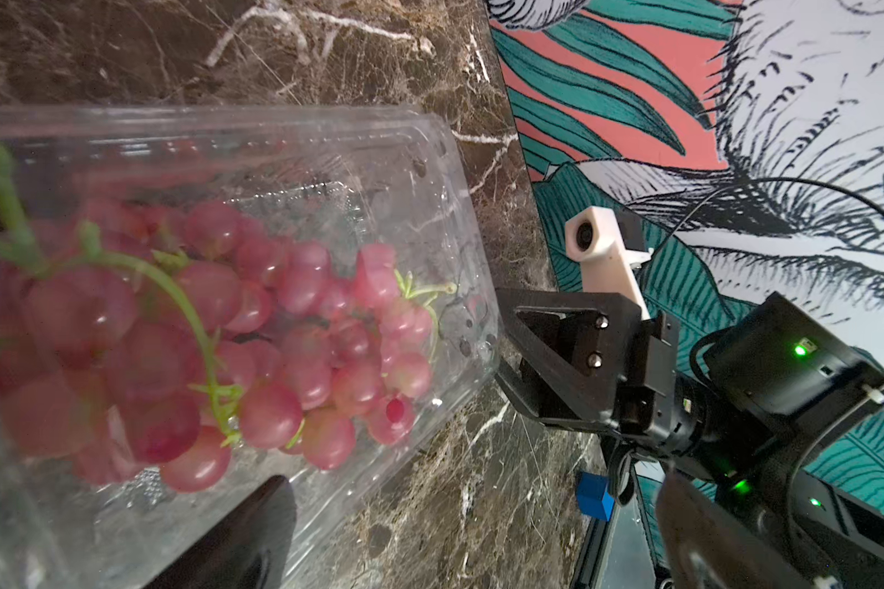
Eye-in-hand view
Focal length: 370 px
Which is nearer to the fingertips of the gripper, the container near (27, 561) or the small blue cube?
The container
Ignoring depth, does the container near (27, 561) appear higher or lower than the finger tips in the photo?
Lower
